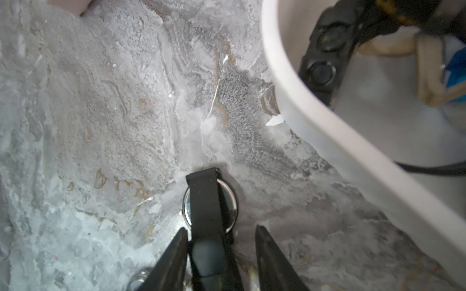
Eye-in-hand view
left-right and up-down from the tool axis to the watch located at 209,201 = left: 9 millimetres and up: 13 millimetres
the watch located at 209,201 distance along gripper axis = 12 millimetres
